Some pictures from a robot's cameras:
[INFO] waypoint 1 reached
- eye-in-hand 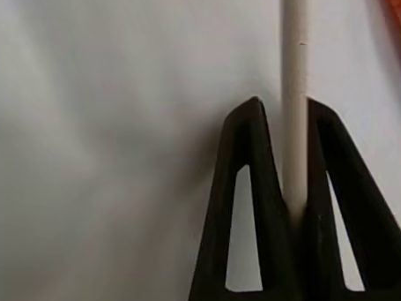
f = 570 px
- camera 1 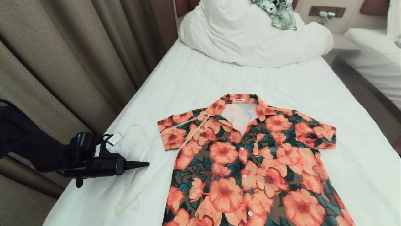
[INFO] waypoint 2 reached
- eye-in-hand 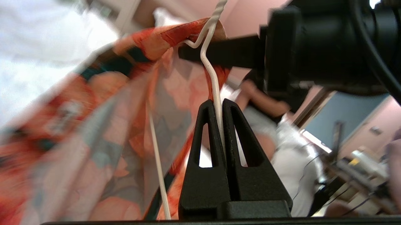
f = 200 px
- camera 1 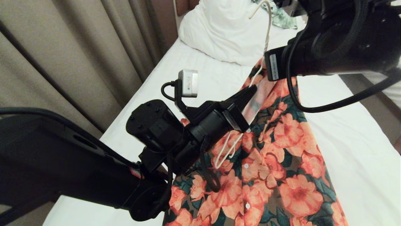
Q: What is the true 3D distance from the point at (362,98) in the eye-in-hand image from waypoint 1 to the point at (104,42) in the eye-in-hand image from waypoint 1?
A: Around 9.4 cm
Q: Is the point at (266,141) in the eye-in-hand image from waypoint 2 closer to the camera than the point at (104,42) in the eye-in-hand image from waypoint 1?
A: No
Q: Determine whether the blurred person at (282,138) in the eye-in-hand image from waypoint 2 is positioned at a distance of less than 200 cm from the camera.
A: Yes
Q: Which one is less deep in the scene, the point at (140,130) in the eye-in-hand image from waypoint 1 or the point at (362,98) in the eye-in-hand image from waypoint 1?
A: The point at (140,130) in the eye-in-hand image from waypoint 1
